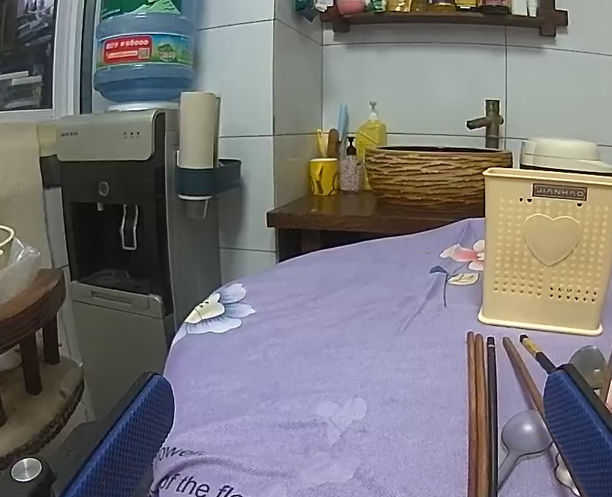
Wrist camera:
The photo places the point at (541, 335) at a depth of 0.406 metres.
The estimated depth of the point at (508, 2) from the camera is 1.109 metres.
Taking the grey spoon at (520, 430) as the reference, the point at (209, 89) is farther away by 0.888 metres.
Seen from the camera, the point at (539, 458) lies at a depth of 0.243 metres.
